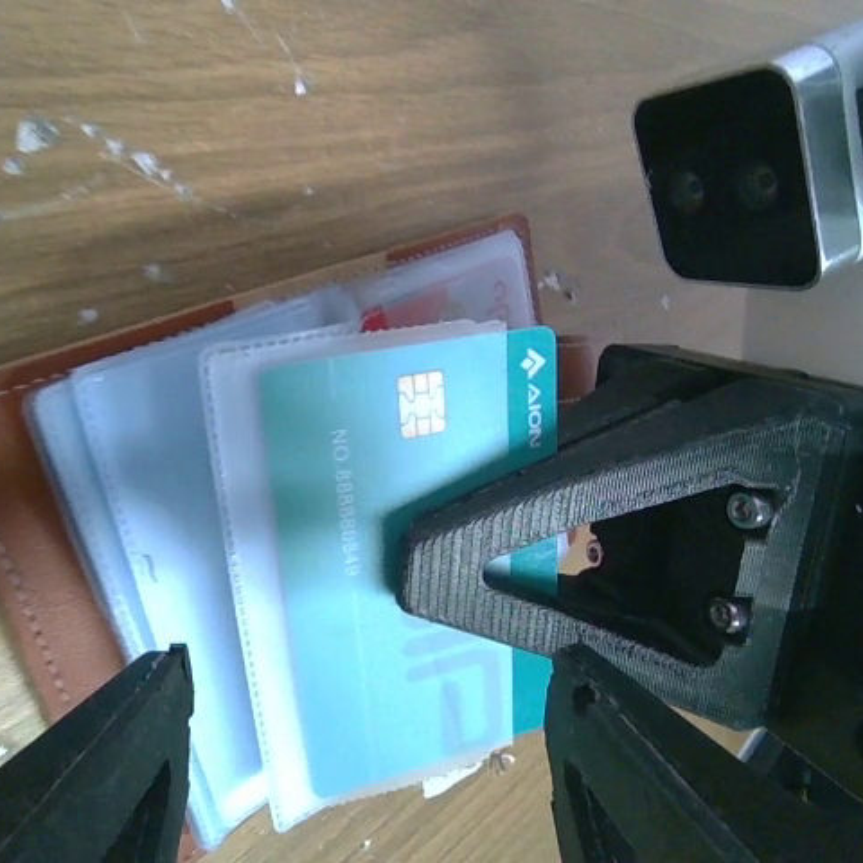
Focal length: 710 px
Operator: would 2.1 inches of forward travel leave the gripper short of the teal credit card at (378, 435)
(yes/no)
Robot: no
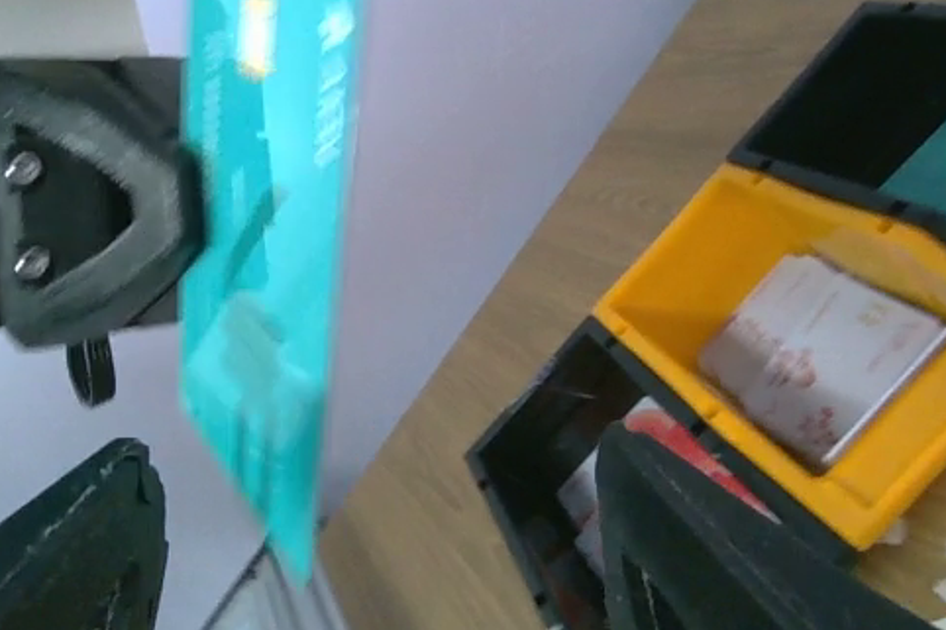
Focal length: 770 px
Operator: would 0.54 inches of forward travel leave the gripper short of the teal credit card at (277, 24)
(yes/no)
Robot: yes
